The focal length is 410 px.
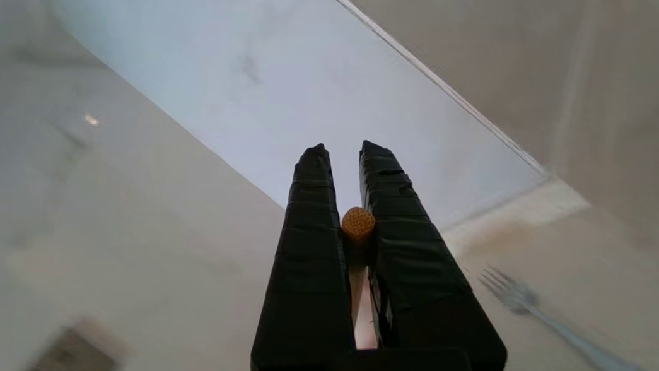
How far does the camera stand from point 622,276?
329mm

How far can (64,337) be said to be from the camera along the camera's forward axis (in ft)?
1.827

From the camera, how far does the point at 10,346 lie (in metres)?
0.530

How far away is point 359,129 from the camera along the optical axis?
0.551m

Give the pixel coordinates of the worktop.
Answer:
[156,245]

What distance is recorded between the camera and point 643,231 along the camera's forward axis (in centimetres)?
33.9

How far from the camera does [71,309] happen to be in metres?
0.575

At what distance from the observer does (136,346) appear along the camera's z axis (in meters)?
0.589
